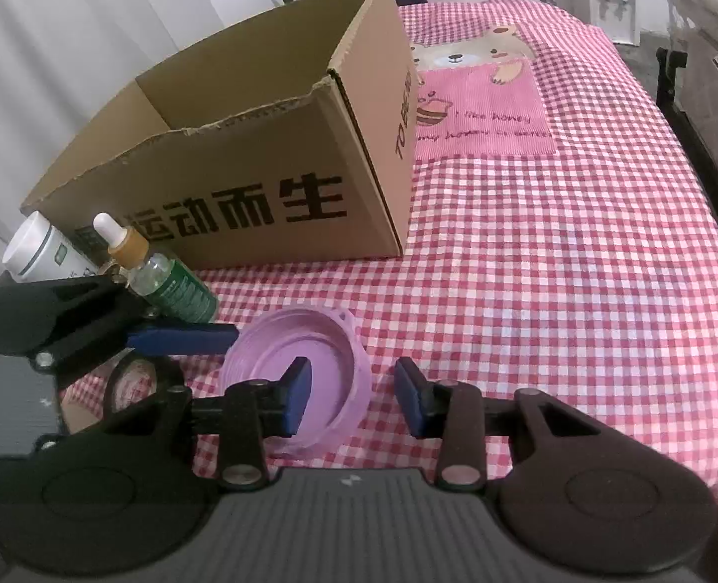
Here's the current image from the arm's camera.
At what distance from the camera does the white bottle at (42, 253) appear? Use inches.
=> about 7.9 inches
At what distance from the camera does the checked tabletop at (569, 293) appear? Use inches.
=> about 6.3 inches
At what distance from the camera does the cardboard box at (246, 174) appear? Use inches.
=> about 6.5 inches
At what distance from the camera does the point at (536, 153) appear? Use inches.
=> about 8.5 inches
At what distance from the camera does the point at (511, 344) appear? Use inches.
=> about 6.2 inches
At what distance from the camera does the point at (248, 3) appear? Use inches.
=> about 48.0 inches
